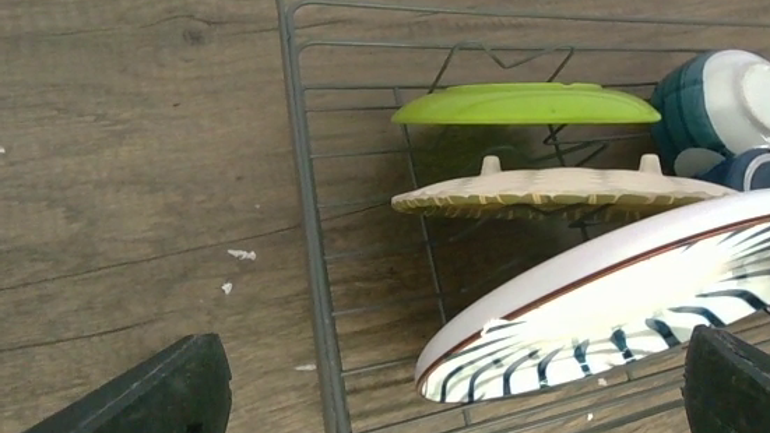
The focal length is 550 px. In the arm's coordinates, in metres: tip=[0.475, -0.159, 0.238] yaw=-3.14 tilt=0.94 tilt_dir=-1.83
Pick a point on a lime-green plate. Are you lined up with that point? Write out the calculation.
Lime-green plate: pixel (477, 104)
Spot straight below the gripper: (314, 411)
Error right in the picture ≈ 0.048 m
Error up in the picture ≈ 0.128 m
Picture right, in the arm's axes = (cos(yaw), sin(yaw)) = (cos(-3.14), sin(-3.14)) = (-1.000, -0.002)
Picture up, in the arm's axes = (-sin(yaw), cos(yaw)) = (0.002, -1.000)
Move = error right * picture right + error up * picture up = 0.048 * (-1.000, -0.002) + 0.128 * (0.002, -1.000) = (-0.048, -0.128) m
Goal = tip + move = (0.475, -0.159) + (-0.048, -0.128) = (0.427, -0.287) m
Length of the move = sqrt((-0.048)^2 + (-0.128)^2) = 0.137 m
Lined up (within 0.02 m)? 0.137 >= 0.02, so no
